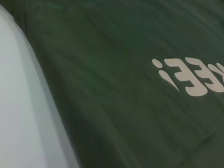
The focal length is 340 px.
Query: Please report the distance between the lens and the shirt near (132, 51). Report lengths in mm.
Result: It's about 360 mm away.
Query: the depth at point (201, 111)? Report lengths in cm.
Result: Maybe 35 cm.
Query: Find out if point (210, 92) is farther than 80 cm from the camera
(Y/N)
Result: N
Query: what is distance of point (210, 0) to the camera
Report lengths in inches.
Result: Somewhere near 24 in.
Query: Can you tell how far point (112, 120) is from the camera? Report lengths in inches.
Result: Depth: 10 in.
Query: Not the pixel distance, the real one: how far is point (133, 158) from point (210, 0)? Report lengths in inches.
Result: Close to 17 in.
